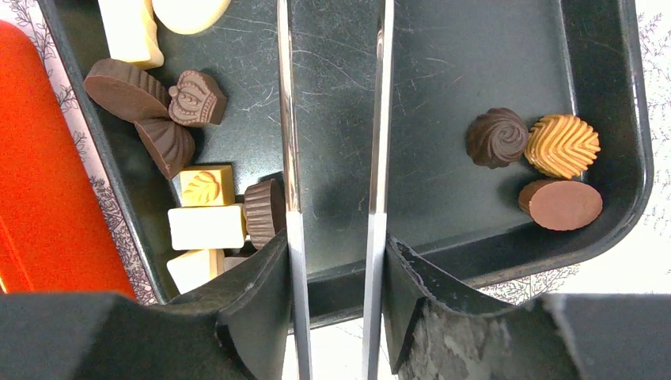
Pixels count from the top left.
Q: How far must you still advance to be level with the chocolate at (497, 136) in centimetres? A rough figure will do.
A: About 4 centimetres.
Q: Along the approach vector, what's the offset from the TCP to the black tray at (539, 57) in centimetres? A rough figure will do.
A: About 8 centimetres.
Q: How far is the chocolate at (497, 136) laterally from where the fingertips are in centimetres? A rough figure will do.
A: 7 centimetres to the right.
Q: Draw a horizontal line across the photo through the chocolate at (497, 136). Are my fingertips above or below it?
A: Below.
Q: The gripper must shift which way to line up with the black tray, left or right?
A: Right.
